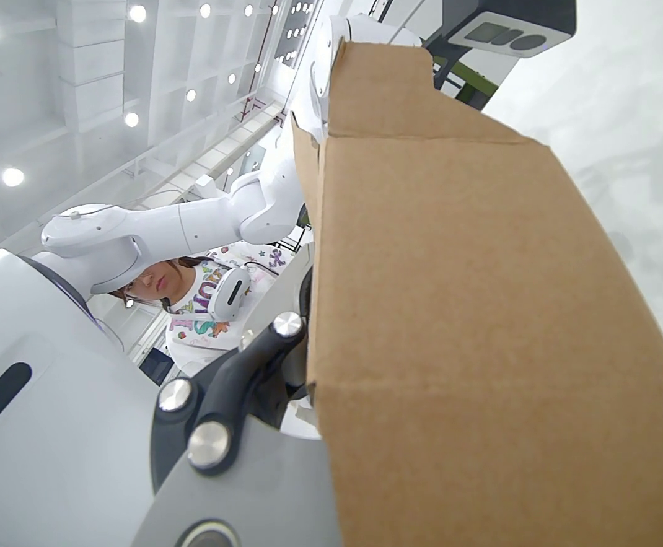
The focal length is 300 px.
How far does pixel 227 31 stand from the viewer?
13.957 ft

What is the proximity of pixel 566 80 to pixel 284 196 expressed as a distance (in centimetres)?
37.2

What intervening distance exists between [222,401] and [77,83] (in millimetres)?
4759

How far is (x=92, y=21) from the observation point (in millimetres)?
2809

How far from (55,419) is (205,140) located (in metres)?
5.760

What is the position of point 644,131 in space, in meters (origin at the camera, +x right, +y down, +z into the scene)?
(0.231, -0.102, 0.182)

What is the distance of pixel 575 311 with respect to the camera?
0.208 feet

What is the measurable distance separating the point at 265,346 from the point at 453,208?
0.212 ft

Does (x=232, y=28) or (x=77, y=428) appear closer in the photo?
(x=77, y=428)

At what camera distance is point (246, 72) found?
5071mm

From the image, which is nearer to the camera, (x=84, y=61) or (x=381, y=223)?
(x=381, y=223)

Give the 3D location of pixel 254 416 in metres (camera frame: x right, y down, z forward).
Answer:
(-0.017, 0.032, 0.070)

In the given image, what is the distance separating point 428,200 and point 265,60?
6.434 m

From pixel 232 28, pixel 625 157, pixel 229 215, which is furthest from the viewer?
pixel 232 28

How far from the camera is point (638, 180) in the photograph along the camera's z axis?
0.592 ft

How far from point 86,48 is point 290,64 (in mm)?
3131

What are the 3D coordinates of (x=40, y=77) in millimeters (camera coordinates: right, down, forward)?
(-3207, -2098, 2788)

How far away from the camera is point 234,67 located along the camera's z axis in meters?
4.724

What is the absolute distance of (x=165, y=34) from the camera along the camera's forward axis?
348.5 centimetres

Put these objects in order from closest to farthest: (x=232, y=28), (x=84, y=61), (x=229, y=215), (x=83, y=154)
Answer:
(x=229, y=215)
(x=84, y=61)
(x=83, y=154)
(x=232, y=28)

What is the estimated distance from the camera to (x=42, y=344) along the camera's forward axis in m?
0.317

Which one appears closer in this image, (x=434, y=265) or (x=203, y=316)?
(x=434, y=265)

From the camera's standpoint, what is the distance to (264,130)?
208.93 inches
